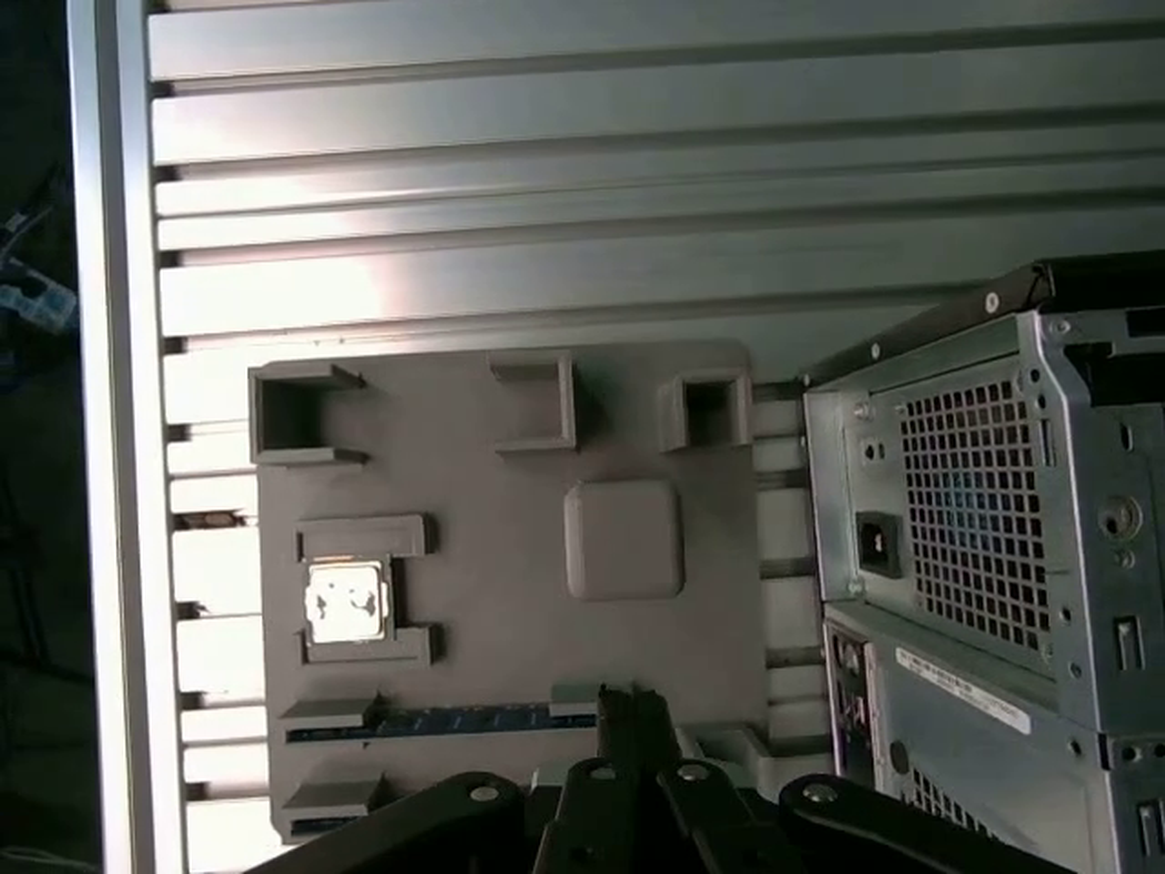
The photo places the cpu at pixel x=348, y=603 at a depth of 11.8in.
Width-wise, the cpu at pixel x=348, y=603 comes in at 1.4in.
